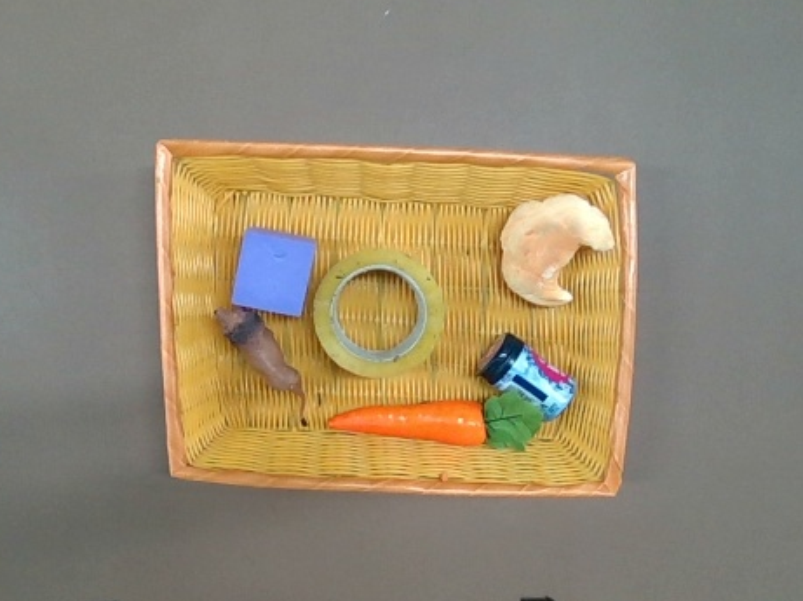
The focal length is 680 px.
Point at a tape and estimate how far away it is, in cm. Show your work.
Position in the image: (326, 316)
Edges: (312, 313), (445, 313)
Span in the image = 445 - 312 = 133 px
Actual span ~ 11.3 cm
Distance = focal length * actual span / span in the image = 680 * 11.3 / 133 = 57.8 cm
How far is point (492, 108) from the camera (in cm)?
60.1
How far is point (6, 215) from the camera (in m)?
0.61
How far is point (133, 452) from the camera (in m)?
0.64
